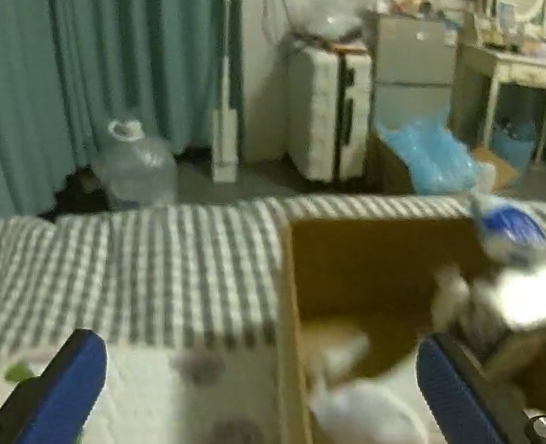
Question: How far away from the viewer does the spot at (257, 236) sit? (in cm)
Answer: 43.6

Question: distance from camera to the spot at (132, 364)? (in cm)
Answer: 29.5

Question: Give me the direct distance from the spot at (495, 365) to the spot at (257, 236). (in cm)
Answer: 26.5

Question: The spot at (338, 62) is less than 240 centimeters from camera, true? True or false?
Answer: true

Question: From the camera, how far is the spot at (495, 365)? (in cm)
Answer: 23.7

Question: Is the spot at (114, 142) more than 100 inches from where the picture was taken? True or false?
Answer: false

